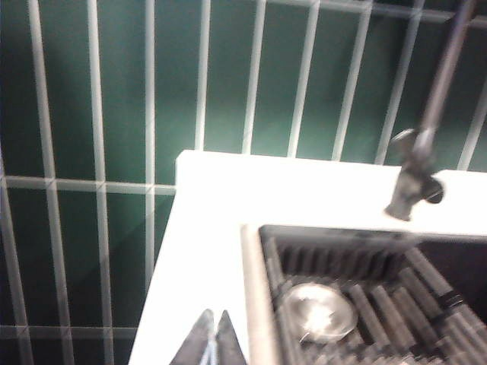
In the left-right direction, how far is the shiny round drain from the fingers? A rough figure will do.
9 cm to the right, roughly.

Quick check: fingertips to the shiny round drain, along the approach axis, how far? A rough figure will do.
About 21 cm, forward only.

